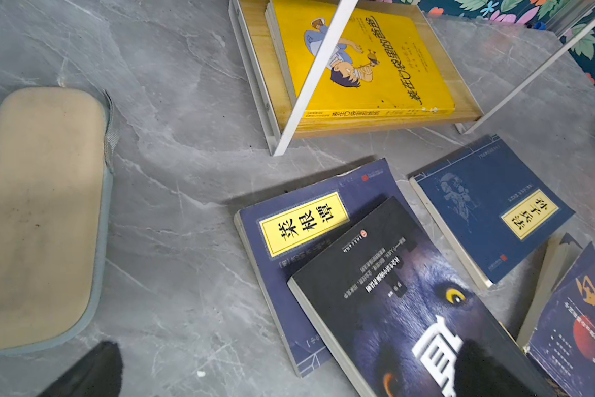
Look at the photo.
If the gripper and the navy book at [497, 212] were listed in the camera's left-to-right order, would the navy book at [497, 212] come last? yes
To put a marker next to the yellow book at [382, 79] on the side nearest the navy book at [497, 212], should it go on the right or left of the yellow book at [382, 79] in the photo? right
